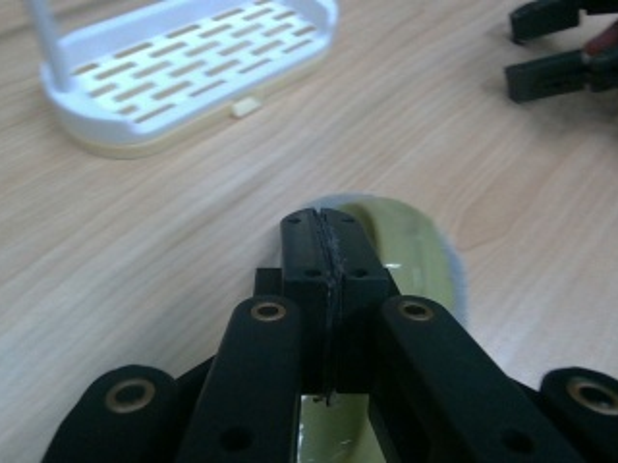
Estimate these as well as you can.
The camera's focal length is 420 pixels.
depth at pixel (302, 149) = 224 mm
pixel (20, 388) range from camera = 144 mm
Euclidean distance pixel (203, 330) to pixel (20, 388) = 69 mm
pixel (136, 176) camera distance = 196 mm
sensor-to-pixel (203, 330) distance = 168 mm
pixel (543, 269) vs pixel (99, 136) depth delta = 33 mm
